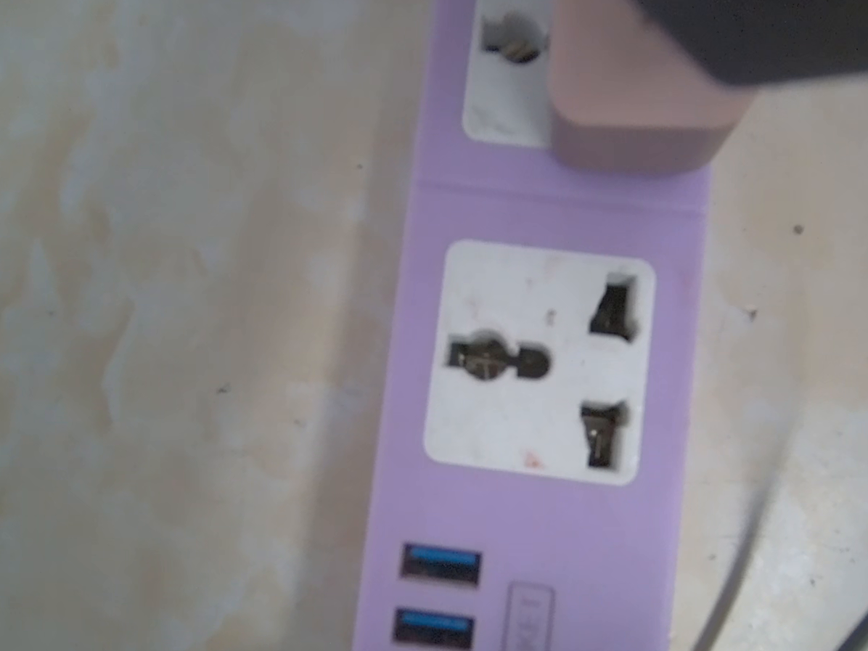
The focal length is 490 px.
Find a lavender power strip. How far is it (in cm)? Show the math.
Pixel: (523, 530)
Endpoints: (385, 390), (687, 419)
Apparent size = √((687 - 385)² + (419 - 390)²) = 303 px
True size ≈ 4.3 cm
Distance = focal length · true size / apparent size = 490 · 4.3 / 303 = 7.0 cm
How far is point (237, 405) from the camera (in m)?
0.10
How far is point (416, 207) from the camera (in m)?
0.07
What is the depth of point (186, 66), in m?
0.10
